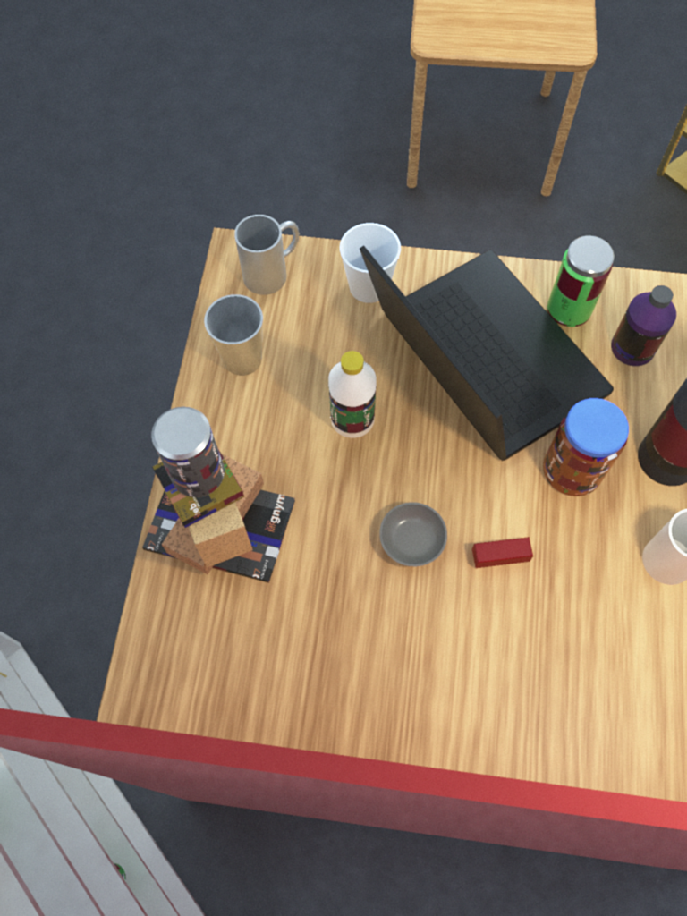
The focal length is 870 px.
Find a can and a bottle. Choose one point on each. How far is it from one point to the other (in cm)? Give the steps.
Can: pixel (188, 451), depth: about 96.3 cm
Bottle: pixel (644, 326), depth: about 124.3 cm
Gap across the image: about 62.7 cm
Depth gap = 124.3 - 96.3 = 28.0 cm
Distance = sqrt(gap across the image^2 + depth gap^2) = sqrt(62.7^2 + 28.0^2) = 68.7 cm
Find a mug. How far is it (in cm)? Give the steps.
Pixel: (267, 263)
Edges: (253, 292), (270, 218)
Size in the image = sqrt((270 - 253)^2 + (292 - 218)^2) = 76 px
Physical size: about 12.0 cm
Distance from the camera = focal length * physical size / size in the image = 870 * 12.0 / 76 = 137.4 cm
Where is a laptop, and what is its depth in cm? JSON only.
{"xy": [492, 350], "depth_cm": 133.4}
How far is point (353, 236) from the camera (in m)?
1.335
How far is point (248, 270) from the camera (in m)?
1.346
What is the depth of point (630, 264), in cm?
236.1
